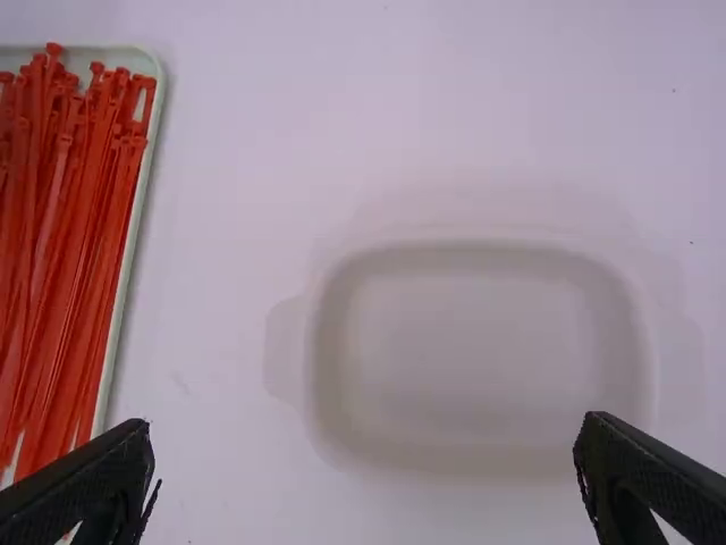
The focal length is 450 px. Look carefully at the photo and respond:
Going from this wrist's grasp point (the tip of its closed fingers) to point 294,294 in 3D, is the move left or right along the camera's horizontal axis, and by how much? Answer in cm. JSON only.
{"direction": "left", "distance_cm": 4.9}

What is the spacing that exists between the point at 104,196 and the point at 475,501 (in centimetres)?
33.4

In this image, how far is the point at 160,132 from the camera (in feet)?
1.117

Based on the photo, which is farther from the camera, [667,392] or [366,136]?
[366,136]

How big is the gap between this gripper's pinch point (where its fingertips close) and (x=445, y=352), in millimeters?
198

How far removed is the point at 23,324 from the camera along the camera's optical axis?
1.048 ft

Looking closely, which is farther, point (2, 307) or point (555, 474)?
point (2, 307)

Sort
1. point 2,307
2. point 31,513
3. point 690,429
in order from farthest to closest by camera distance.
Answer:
point 2,307 > point 690,429 > point 31,513

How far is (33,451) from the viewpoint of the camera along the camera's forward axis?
1.002 ft

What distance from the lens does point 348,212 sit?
0.312 metres

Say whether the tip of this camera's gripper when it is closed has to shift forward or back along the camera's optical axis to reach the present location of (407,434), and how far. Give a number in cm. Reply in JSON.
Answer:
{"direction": "forward", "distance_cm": 18.6}

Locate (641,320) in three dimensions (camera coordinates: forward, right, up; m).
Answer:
(0.248, 0.156, -0.024)

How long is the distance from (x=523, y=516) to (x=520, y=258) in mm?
157

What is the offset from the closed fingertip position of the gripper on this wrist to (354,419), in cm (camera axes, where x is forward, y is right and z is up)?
(19.2, -0.7, -5.6)

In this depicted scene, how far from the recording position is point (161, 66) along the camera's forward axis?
0.344m

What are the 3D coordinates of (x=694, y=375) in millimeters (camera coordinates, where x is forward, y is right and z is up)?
(268, 201, -59)

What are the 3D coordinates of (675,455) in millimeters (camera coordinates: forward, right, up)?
(72, 51, -29)

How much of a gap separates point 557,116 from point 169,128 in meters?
0.286

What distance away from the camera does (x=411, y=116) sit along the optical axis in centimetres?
31.9

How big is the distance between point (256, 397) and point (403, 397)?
0.098 meters

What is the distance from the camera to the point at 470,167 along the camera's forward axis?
30.7 centimetres

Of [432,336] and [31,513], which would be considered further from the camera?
[432,336]

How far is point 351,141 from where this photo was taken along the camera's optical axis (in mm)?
321

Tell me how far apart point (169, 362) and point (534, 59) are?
336mm

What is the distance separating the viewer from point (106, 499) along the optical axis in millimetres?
79

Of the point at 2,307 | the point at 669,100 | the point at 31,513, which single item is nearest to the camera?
the point at 31,513

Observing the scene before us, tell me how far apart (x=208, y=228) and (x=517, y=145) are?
0.227 meters
